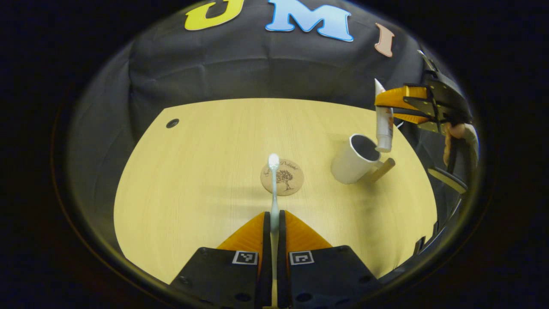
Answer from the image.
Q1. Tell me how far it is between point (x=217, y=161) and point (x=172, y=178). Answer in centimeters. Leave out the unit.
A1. 13.6

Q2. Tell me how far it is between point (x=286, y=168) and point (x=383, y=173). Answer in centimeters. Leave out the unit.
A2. 25.0

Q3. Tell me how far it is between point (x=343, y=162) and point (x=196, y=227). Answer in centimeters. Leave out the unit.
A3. 35.3

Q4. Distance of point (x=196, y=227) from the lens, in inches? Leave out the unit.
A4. 8.6

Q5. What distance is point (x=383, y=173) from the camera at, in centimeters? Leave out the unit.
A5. 26.0

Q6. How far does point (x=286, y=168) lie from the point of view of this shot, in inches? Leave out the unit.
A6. 12.5

